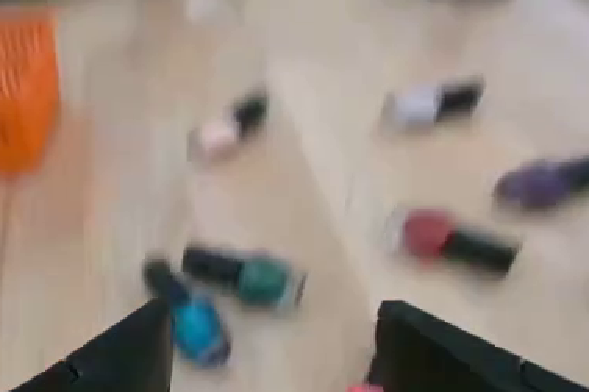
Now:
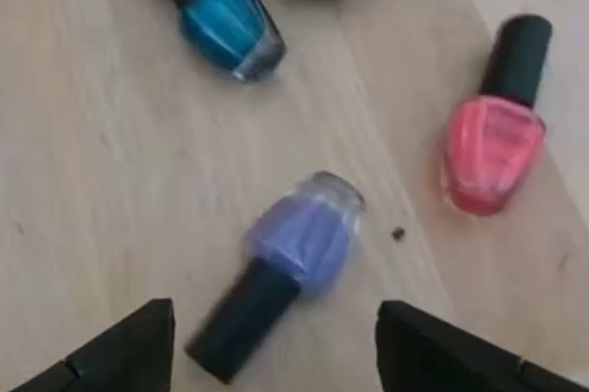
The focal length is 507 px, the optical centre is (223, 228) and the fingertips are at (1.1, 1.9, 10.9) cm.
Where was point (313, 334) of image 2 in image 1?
out of view
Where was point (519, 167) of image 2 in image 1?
out of view
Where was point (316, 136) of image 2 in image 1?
out of view
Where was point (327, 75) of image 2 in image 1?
[265, 362]
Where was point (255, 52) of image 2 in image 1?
[209, 349]
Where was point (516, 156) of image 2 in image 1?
out of view
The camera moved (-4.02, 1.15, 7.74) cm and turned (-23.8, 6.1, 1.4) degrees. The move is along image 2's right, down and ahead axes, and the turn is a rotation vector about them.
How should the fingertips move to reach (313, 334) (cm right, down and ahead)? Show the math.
In image 1: out of view, so can't triangulate
Depth by eye ≈ 14.1 cm
Right of the camera = (x - centre x) · depth / focal length = (313 - 223) · 14.1 / 507 = 2.5 cm
Down from the camera = (y - centre y) · depth / focal length = (334 - 228) · 14.1 / 507 = 2.9 cm
From the fingertips = (right, down, depth) - fingertips = (2.5, 2.9, 14.1) - (1.1, 1.9, 10.9) = (1.4, 1.0, 3.2) cm
Is that point where the fingertips would close? no
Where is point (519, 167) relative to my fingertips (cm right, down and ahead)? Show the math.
In image 1: out of view, so can't triangulate
Depth by eye ≈ 13.8 cm
Right of the camera = (x - centre x) · depth / focal length = (519 - 223) · 13.8 / 507 = 8.1 cm
Down from the camera = (y - centre y) · depth / focal length = (167 - 228) · 13.8 / 507 = -1.7 cm
From the fingertips = (right, down, depth) - fingertips = (8.1, -1.7, 13.8) - (1.1, 1.9, 10.9) = (7.0, -3.6, 2.9) cm
Is that point where the fingertips would close? no
